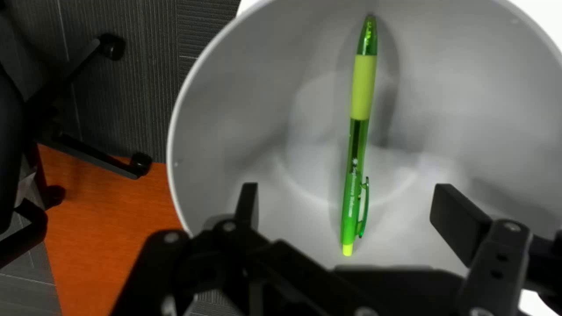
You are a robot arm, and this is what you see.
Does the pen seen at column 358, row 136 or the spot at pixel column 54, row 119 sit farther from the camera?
The spot at pixel column 54, row 119

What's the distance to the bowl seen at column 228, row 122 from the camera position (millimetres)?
169 millimetres

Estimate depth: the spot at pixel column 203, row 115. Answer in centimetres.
15.2 centimetres

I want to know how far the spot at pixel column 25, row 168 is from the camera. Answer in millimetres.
765 millimetres

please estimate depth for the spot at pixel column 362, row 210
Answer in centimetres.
20.7 centimetres

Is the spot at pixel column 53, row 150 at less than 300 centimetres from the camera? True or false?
True

